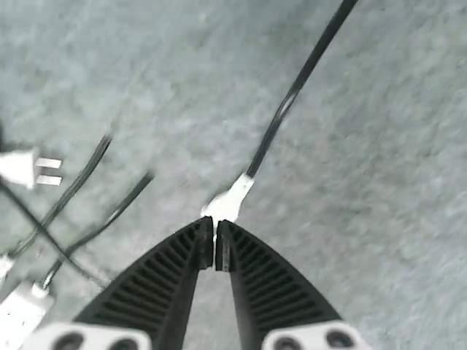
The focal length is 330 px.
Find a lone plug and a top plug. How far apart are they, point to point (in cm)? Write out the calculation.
Lone plug: pixel (228, 203), depth ≈ 22.9 cm
Top plug: pixel (29, 168), depth ≈ 22.8 cm
Gap across the image ≈ 13.8 cm
Depth gap = 22.9 − 22.8 = 0.1 cm
Distance = √(gap across the image² + depth gap²) = √(13.8² + 0.1²) = 13.8 cm
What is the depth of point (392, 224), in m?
0.227
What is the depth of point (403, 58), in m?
0.192
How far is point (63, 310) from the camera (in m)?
0.270
